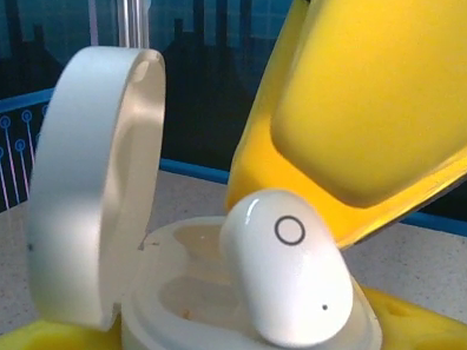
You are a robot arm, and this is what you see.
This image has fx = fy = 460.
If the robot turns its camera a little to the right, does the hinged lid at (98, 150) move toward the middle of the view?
no
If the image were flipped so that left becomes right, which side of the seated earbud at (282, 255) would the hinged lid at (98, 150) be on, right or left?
right
